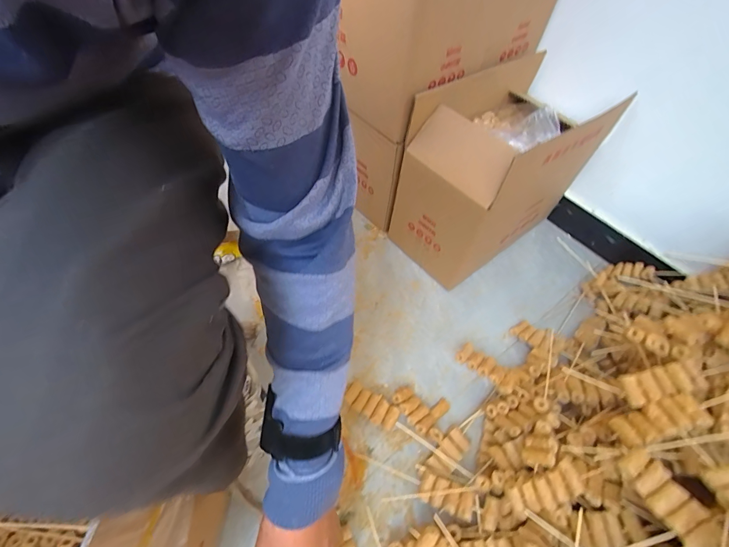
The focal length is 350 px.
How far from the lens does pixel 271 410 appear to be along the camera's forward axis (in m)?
0.33

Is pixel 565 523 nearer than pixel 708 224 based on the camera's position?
Yes

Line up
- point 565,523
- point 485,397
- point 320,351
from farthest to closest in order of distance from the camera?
point 485,397, point 565,523, point 320,351

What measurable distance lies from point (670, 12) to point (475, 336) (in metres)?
0.57

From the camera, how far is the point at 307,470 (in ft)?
1.01

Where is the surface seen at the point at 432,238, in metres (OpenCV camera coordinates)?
(0.132, -0.068, 0.687)

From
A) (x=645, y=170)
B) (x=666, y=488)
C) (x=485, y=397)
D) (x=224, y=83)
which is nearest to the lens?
(x=224, y=83)

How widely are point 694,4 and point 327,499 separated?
70.8cm

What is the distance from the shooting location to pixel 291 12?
0.18 m

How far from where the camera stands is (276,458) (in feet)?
1.04

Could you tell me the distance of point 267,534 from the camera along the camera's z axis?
0.32m

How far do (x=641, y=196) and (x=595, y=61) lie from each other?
296mm

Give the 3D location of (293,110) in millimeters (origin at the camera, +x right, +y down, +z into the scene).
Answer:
(-42, -95, 206)

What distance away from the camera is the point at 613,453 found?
1.377ft

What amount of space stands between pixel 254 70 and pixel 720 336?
1.949 ft

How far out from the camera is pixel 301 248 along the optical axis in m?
0.28

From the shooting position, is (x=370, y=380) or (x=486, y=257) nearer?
(x=370, y=380)

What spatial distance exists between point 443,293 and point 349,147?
534 millimetres

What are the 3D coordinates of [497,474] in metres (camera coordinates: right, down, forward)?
(0.184, 0.278, 0.486)

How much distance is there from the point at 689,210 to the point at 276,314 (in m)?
0.77

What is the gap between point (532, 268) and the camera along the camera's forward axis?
842mm

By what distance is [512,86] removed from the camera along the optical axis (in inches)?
28.19

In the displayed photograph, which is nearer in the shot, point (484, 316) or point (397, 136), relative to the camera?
point (397, 136)
